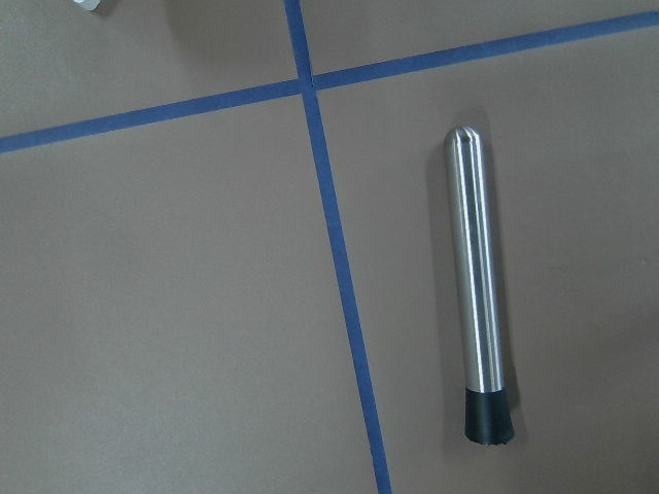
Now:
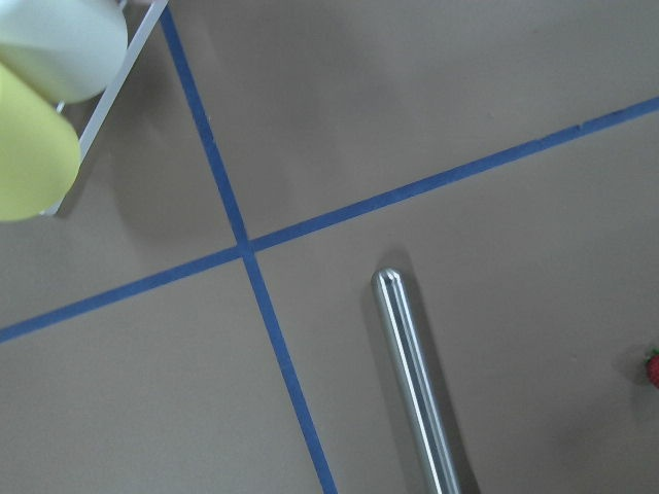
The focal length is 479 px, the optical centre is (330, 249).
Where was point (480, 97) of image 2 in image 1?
out of view
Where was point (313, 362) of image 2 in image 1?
[364, 223]
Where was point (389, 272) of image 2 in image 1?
[468, 130]
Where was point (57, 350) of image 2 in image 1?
[80, 168]
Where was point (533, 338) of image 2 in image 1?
[605, 232]
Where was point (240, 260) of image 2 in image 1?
[299, 97]
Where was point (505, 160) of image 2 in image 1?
[613, 27]
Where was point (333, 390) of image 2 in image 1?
[380, 256]
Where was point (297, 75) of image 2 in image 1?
out of view
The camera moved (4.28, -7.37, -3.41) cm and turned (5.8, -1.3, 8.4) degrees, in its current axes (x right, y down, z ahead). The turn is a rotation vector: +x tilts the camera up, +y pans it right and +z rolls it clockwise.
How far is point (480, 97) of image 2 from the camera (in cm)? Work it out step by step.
In image 1: out of view, so can't triangulate
Depth ~ 35.9 cm
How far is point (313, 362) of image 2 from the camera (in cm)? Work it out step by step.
In image 1: (364, 223)
Lens distortion: small
With the camera's turn undone = (364, 223) rotated by (-5.8, 1.3, -8.4) degrees = (374, 266)
Parallax in y = 266 - 362 = -96 px
Pixels from centre = 266 - 249 = 17 px
Depth = (focal length * move down - pixels from centre * move ahead) / parallax = (479 * (-7.37) - 17 * (-3.41)) / (-96) = (-3530.23 - (-57.97)) / (-96) = -3472.26 / (-96) = 36.2 cm
